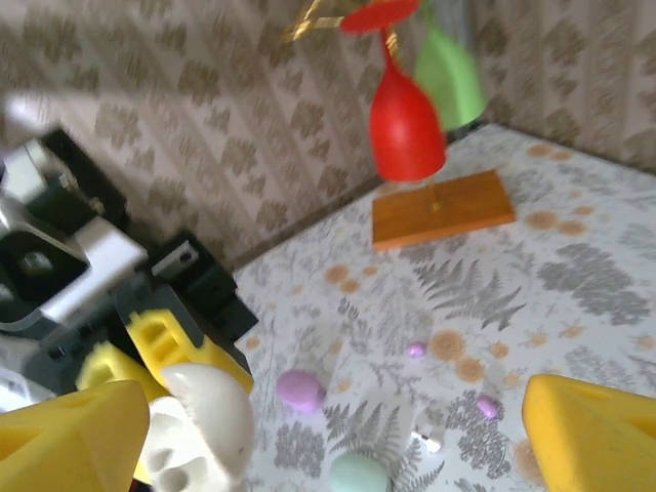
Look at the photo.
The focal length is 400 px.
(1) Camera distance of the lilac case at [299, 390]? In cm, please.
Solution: 46.3 centimetres
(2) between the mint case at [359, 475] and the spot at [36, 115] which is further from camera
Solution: the spot at [36, 115]
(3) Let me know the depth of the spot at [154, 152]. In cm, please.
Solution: 65.4 centimetres
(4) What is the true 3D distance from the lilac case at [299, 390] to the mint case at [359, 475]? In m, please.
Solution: 0.121 metres
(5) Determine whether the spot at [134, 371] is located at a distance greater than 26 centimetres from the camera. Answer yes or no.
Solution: no
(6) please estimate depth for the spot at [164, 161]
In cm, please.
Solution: 66.7 centimetres
